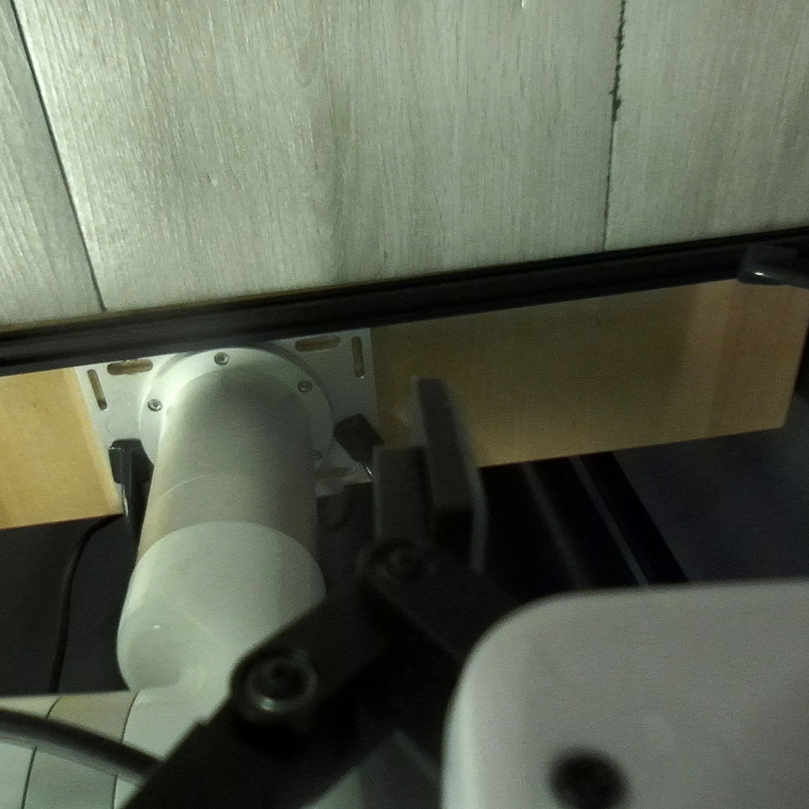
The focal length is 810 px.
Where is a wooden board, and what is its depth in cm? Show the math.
Pixel: (598, 374)
Opposite edges: (378, 404), (801, 348)
Size in pixels = √((801 - 378)² + (404 - 348)²) = 427 px
Physical size ≈ 28.7 cm
Depth = focal length · physical size / size in pixels = 810 · 28.7 / 427 = 54.4 cm
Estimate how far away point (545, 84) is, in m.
0.436
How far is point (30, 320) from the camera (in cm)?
48.8
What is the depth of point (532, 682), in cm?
7.6
